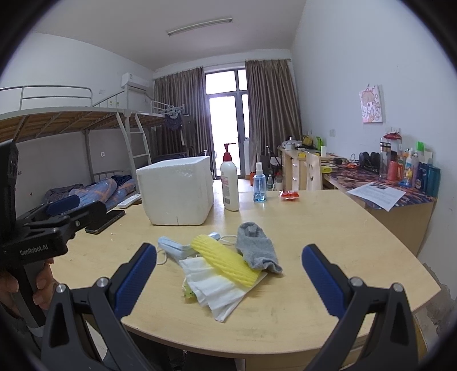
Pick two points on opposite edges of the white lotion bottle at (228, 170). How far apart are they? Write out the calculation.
Real span ≈ 19.5 cm
Edge pixels: (227, 143), (231, 211)
Span in pixels = √((231 - 227)² + (211 - 143)²) = 68 px
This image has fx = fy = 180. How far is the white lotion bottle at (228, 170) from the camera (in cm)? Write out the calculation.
Distance = focal length × real span / span in pixels = 180 × 19.5 / 68 = 51.6 cm
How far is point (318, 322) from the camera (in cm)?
15.4
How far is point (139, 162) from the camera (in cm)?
330.3
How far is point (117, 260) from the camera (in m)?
0.30
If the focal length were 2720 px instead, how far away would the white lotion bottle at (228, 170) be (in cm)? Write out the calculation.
Distance = focal length × real span / span in pixels = 2720 × 19.5 / 68 = 780.0 cm
